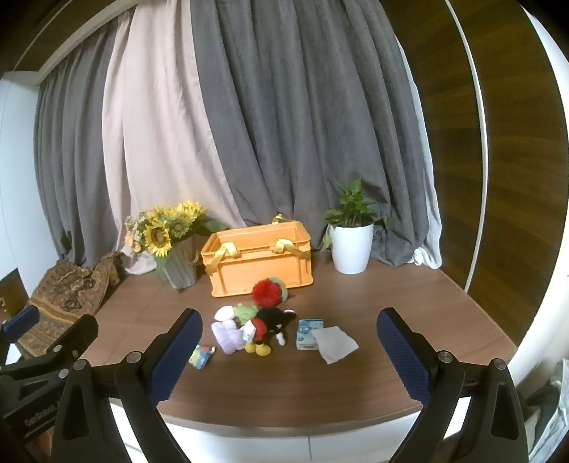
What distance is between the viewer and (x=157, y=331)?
0.460m

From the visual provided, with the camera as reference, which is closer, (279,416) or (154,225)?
(279,416)

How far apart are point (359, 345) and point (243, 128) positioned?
0.659 meters

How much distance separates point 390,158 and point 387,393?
1.900 feet

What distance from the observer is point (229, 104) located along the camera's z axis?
0.600m

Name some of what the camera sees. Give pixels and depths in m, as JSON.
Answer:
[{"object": "orange crate", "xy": [258, 260], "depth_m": 0.574}, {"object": "white cloth", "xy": [334, 344], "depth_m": 0.379}]

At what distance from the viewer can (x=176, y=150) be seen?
2.196ft

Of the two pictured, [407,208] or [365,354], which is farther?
[407,208]

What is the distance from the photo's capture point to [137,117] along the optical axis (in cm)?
59.5

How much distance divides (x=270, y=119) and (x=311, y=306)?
56.5 cm

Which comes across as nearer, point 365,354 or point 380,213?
point 365,354

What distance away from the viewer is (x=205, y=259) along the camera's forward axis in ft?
1.813

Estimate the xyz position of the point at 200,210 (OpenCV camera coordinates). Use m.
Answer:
(-0.266, -0.069, 0.673)

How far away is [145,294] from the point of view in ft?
2.087

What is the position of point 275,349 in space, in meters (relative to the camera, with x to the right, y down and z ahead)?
(-0.019, 0.233, 0.400)

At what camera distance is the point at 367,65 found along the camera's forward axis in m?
0.494

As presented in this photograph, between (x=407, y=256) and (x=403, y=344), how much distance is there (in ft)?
2.139

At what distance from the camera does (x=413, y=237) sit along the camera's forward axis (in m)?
0.600
